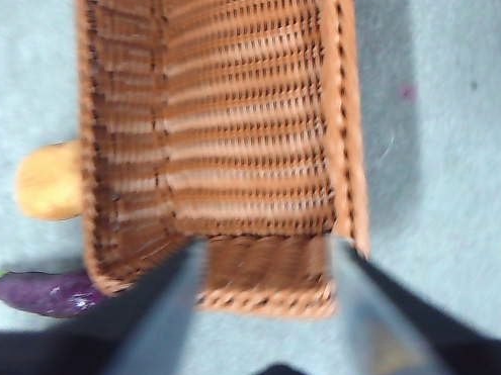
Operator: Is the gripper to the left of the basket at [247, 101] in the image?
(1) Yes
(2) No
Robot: (2) No
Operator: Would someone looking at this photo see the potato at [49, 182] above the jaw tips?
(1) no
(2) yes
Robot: (2) yes
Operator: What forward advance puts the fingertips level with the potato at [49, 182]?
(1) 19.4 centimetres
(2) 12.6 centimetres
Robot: (1) 19.4 centimetres
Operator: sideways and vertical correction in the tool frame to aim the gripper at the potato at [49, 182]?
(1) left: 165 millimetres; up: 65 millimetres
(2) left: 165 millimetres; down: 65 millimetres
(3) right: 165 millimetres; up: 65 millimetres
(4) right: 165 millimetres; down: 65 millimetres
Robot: (2) left: 165 millimetres; down: 65 millimetres
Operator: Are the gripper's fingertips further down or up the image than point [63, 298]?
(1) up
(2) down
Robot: (1) up
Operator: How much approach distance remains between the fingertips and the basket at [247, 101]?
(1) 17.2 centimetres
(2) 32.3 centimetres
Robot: (1) 17.2 centimetres
